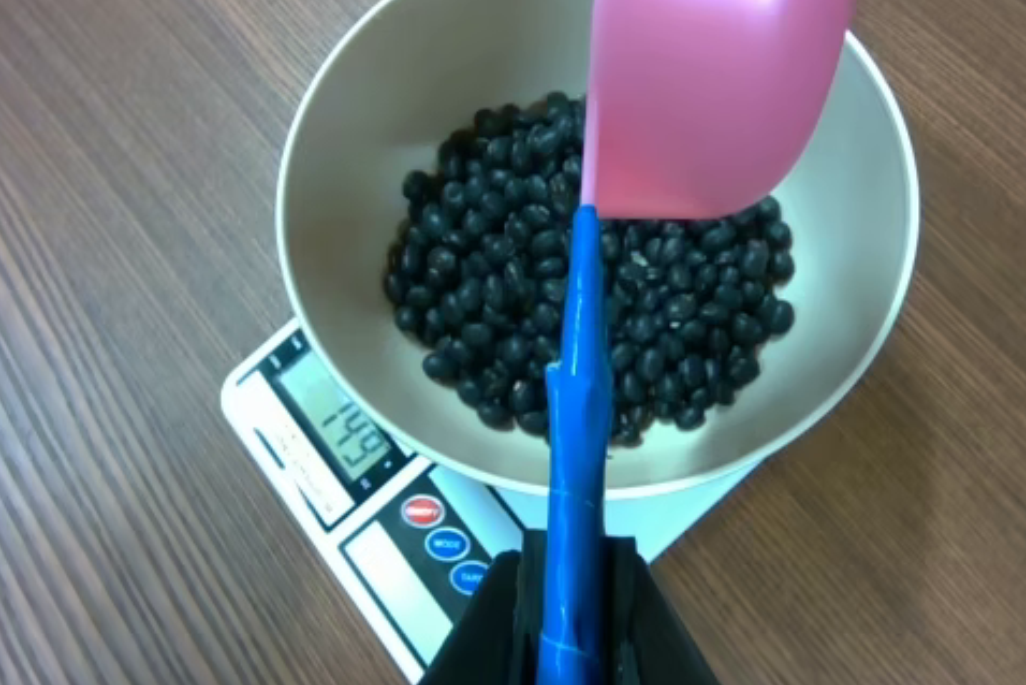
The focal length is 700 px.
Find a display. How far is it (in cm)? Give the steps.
Position in the image: (355, 441)
Endpoints: (291, 366), (371, 467)
Size in pixels = √((371 - 291)² + (467 - 366)²) = 129 px
Real size ≈ 4.9 cm
Distance = focal length × real size / size in pixels = 700 × 4.9 / 129 = 26.6 cm
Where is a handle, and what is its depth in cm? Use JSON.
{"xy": [578, 439], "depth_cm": 7.3}
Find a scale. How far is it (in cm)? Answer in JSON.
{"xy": [406, 527], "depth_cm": 24.0}
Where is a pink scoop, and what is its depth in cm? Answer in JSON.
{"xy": [717, 18], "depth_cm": 8.3}
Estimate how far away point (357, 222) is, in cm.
21.4
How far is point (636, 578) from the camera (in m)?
0.081
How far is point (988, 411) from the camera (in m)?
0.260
